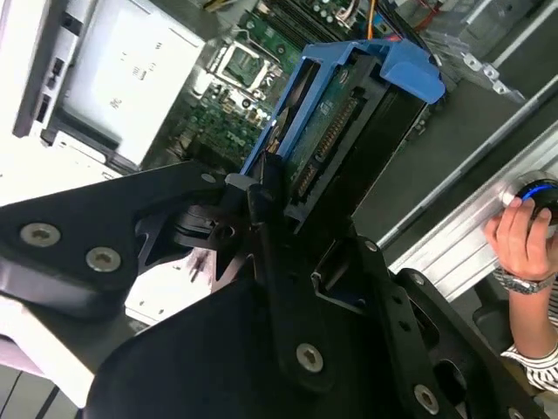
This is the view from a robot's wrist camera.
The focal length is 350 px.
How far back from the lens is the disk at (x=349, y=121), in inches?
approx. 4.4 inches
Between the disk at (x=349, y=121) and point (x=157, y=116), how far is it, in inches?
approx. 9.0 inches
Distance between point (x=515, y=405) and point (x=384, y=371) please
[inches]
approx. 1.4 inches
